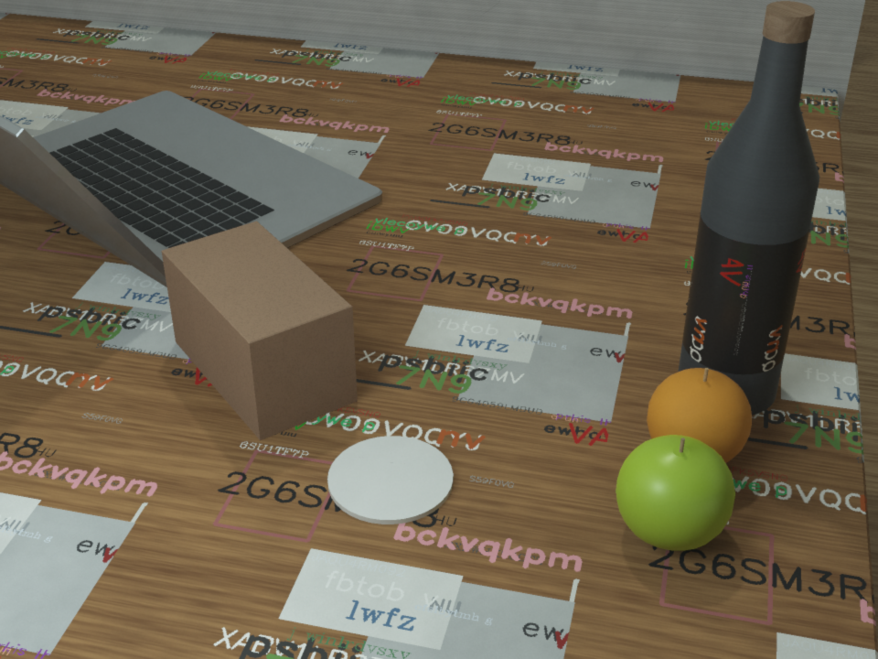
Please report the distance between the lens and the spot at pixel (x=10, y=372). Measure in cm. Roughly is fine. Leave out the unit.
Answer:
95
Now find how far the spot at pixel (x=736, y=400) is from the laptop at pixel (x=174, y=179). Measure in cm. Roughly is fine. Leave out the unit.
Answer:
63
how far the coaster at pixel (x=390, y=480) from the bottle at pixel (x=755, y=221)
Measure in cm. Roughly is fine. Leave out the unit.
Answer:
31
